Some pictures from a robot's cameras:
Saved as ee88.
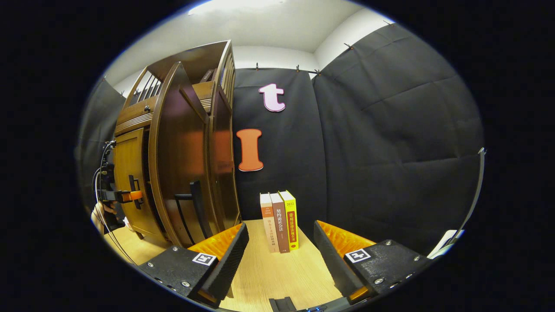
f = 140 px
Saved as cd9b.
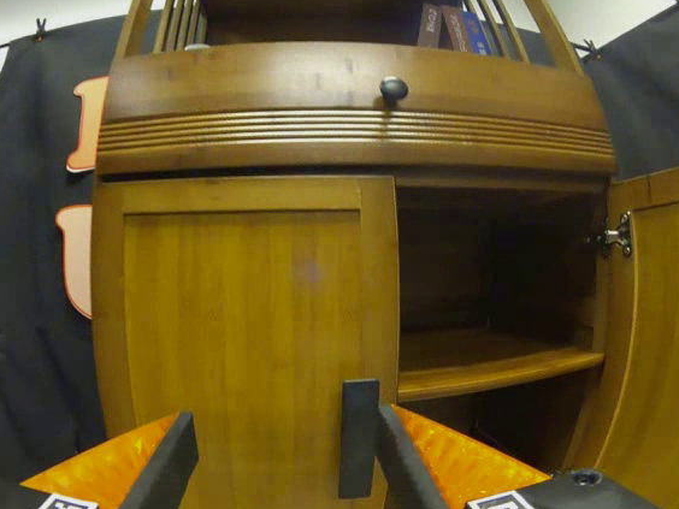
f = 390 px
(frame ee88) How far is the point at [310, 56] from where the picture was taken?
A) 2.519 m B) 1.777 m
B)
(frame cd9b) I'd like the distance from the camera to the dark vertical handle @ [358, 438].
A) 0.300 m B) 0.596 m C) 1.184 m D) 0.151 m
A)
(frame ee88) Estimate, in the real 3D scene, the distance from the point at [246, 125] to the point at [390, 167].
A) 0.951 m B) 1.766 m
A)
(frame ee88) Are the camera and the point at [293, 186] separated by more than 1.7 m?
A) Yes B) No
B)
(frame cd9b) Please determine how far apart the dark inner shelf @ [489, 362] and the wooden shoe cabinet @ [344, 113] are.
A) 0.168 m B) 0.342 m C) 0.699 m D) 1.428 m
B)
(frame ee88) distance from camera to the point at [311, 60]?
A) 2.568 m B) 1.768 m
B)
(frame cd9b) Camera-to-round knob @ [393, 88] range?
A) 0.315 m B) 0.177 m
A)
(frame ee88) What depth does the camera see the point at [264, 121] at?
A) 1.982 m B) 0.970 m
B)
